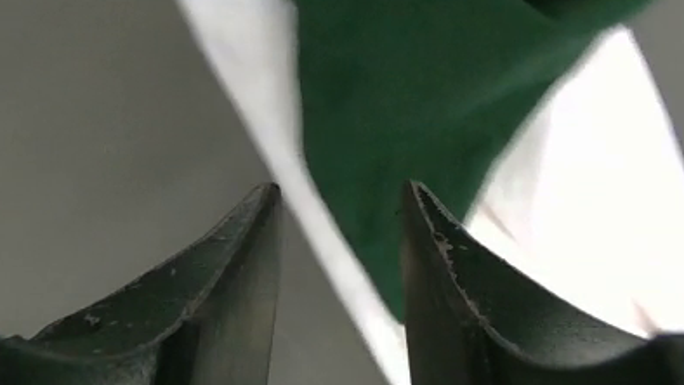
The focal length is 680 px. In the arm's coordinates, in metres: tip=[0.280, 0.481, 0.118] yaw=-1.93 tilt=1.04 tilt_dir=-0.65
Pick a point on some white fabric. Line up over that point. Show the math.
White fabric: pixel (589, 203)
Going straight down, the gripper lands at: (219, 188)
Error right in the picture ≈ 0.138 m
Error up in the picture ≈ -0.005 m
Picture right, in the arm's axes = (cos(yaw), sin(yaw)) = (cos(-1.93), sin(-1.93)) = (-0.352, -0.936)
Picture up, in the arm's axes = (-sin(yaw), cos(yaw)) = (0.936, -0.352)
Move = error right × picture right + error up × picture up = 0.138 × (-0.352, -0.936) + (-0.005) × (0.936, -0.352) = (-0.053, -0.127) m
Goal = tip + move = (0.280, 0.481) + (-0.053, -0.127) = (0.227, 0.354) m
Distance to move = √((-0.053)² + (-0.127)²) = 0.138 m
Lined up before the move (within 0.02 m)? 0.138 ≥ 0.02, so no
